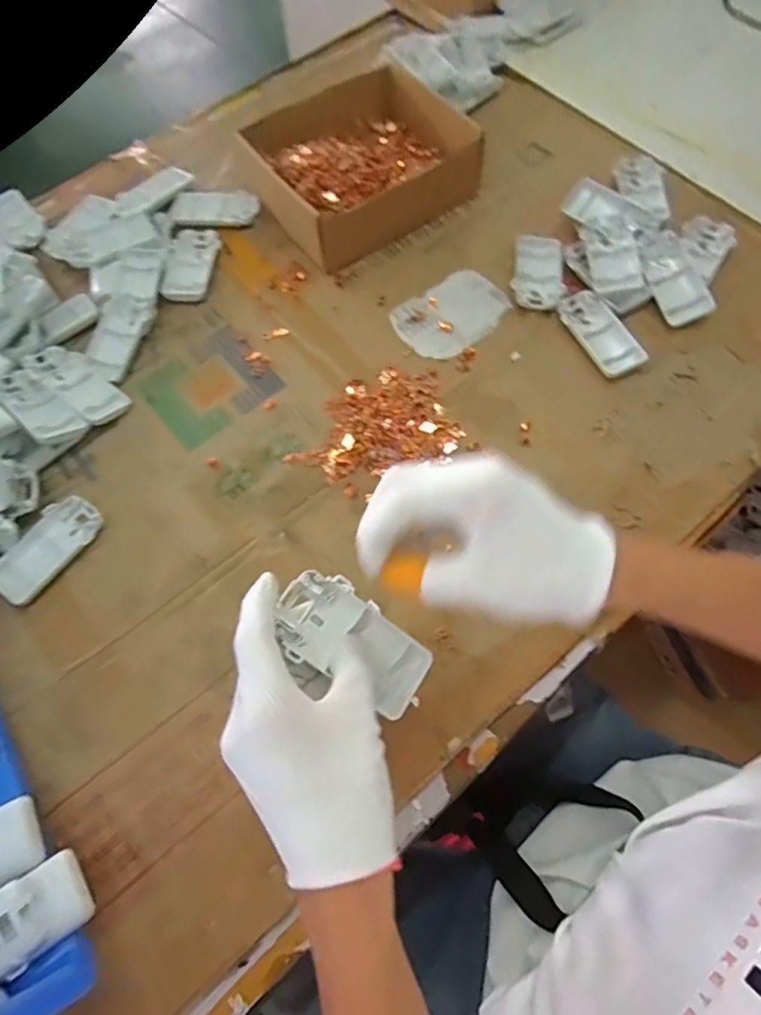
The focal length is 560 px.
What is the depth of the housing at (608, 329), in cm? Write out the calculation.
Endpoints: (569, 295), (632, 371)
True span ≈ 9.8 cm
Span in pixels = √((632 − 569)² + (371 − 295)²) = 99 px
Distance from the camera = focal length × true span ÷ span in pixels = 560 × 9.8 ÷ 99 = 55.4 cm
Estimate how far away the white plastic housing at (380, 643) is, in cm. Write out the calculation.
Endpoints: (280, 595), (408, 707)
True span ≈ 9.9 cm
Span in pixels = √((408 − 280)² + (707 − 595)²) = 170 px
Distance from the camera = focal length × true span ÷ span in pixels = 560 × 9.9 ÷ 170 = 32.6 cm
